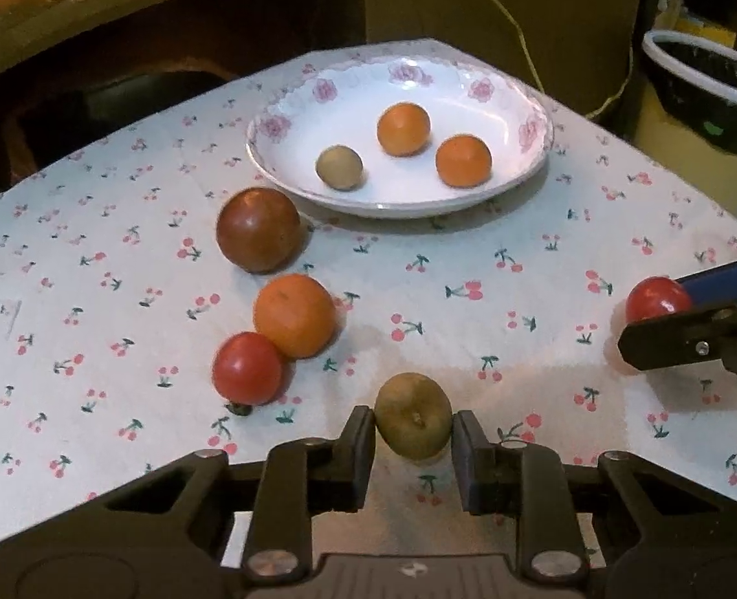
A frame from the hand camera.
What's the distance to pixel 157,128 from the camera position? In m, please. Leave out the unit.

0.351

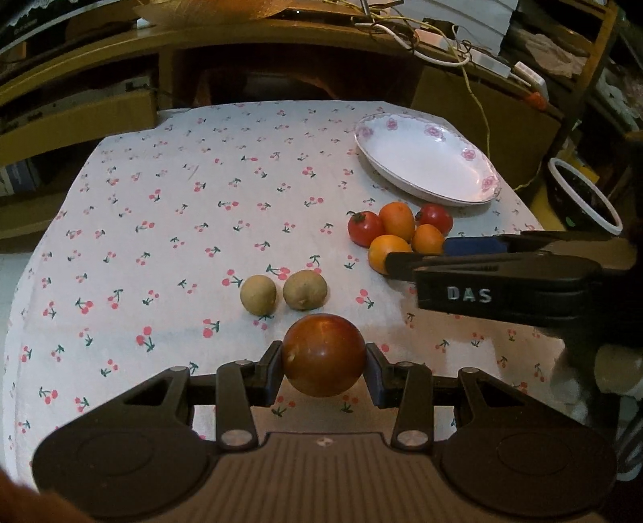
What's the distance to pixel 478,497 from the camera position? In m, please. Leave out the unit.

0.038

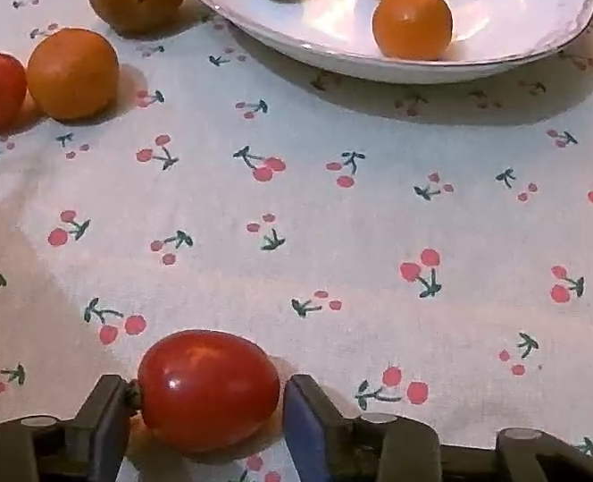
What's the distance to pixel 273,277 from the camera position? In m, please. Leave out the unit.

0.193

